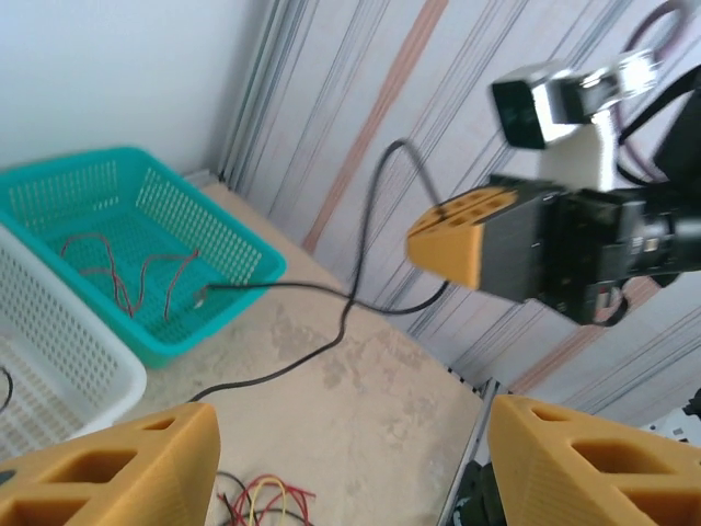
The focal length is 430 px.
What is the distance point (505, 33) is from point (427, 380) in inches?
22.99

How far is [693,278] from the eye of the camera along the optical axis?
63.4 cm

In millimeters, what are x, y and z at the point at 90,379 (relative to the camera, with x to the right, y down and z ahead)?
(-291, 136, 482)

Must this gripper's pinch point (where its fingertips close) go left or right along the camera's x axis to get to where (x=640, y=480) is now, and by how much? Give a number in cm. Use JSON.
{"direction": "right", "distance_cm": 4.0}

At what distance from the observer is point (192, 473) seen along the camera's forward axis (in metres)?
0.080

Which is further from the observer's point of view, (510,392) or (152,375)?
(510,392)

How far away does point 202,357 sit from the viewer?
2.014ft

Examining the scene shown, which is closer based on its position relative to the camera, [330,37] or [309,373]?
[309,373]

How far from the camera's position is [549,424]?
0.074 meters

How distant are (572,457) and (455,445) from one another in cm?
70.8

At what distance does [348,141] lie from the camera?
0.820 m

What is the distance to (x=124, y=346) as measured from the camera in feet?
1.517

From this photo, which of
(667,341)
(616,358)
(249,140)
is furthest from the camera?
(249,140)

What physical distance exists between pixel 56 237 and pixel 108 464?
27.52 inches

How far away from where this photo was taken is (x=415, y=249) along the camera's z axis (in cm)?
23.2

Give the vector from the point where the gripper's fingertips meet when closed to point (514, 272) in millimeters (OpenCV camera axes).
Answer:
(89, -28, 135)

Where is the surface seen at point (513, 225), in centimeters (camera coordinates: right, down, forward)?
(8.6, -1.8, 22.0)

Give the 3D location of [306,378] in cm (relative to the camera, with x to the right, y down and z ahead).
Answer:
(-6.2, 18.5, 66.7)

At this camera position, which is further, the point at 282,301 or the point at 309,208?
the point at 309,208

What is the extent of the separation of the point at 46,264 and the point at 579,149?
560 millimetres

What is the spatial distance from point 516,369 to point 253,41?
820 millimetres

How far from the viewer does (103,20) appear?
0.590 m

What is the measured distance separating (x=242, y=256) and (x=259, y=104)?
0.360m

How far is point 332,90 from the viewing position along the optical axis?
79.6 cm

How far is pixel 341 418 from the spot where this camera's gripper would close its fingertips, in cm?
58.7

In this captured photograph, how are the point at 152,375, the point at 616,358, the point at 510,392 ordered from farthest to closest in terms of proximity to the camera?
the point at 510,392
the point at 616,358
the point at 152,375

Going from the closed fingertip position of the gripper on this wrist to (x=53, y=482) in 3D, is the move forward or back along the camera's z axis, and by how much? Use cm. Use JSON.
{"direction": "back", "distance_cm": 3.1}
